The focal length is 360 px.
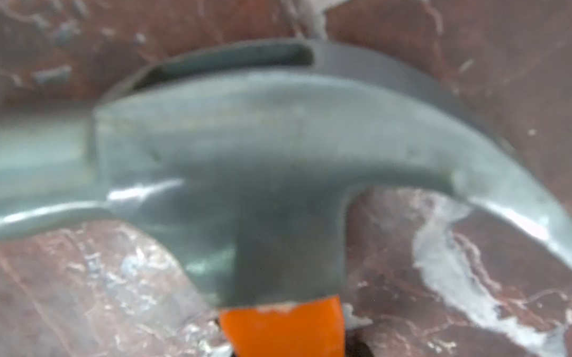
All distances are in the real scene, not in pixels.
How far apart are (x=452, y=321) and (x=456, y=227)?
2.9 centimetres

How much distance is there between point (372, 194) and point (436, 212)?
15 mm

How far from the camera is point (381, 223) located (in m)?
0.078

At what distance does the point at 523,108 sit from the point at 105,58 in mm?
75

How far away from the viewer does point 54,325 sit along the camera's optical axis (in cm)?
9.5

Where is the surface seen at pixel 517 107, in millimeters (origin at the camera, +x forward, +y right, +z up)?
(64, 43, 12)

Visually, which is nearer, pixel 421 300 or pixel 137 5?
pixel 137 5

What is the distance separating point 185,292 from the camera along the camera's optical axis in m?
0.089

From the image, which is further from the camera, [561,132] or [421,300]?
[421,300]

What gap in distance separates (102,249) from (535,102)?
0.306ft

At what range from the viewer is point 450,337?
9.6cm

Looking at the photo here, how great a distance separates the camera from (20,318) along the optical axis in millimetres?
93

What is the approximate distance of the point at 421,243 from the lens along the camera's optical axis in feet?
0.263

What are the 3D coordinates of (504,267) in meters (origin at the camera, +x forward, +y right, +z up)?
(0.084, 0.052, -0.019)

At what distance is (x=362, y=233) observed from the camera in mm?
79

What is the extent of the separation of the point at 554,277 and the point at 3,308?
0.440ft

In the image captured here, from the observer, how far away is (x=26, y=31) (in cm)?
5.9

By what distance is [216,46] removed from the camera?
0.196ft

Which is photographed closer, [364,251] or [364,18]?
[364,18]

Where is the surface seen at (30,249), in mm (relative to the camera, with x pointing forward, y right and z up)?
(82, -57, -14)

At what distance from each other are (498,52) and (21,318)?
12.0cm
